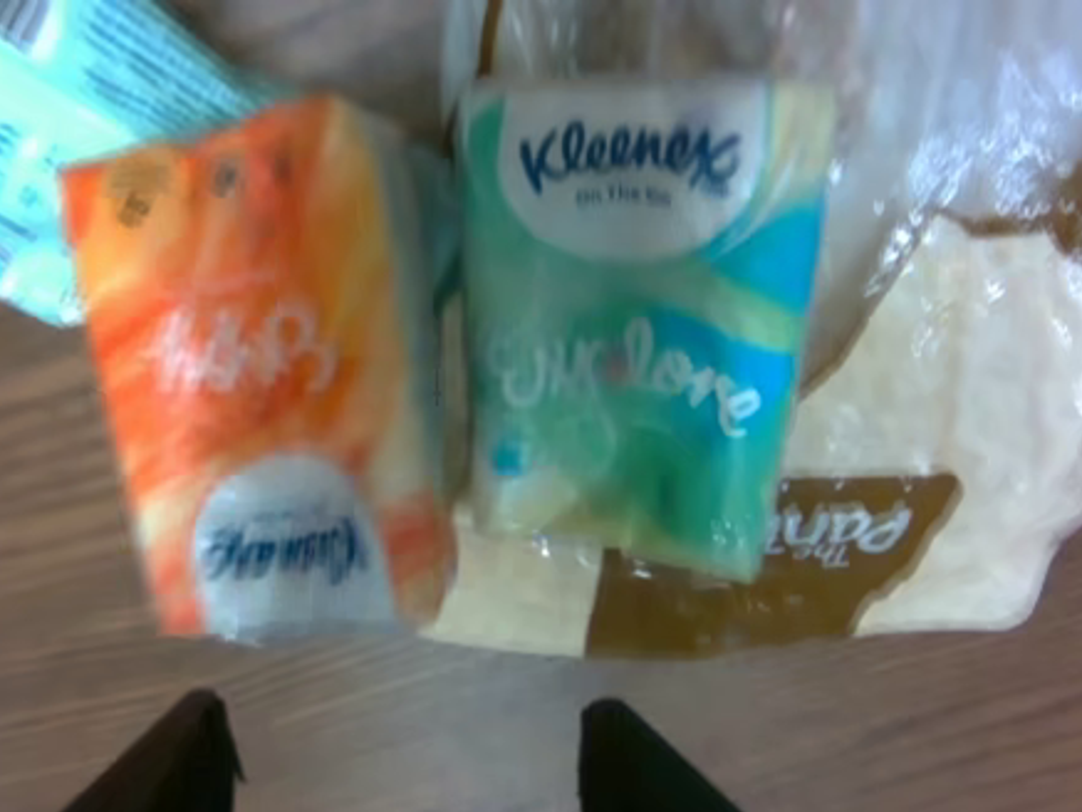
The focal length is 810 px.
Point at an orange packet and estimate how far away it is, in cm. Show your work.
Pixel: (243, 233)
Opposite edges: (223, 132), (331, 631)
Size in pixels = √((331 − 223)² + (631 − 132)²) = 511 px
True size ≈ 7.3 cm
Depth = focal length × true size ÷ size in pixels = 810 × 7.3 ÷ 511 = 11.6 cm
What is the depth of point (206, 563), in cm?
12.3
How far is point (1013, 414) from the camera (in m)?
0.153
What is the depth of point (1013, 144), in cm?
13.5
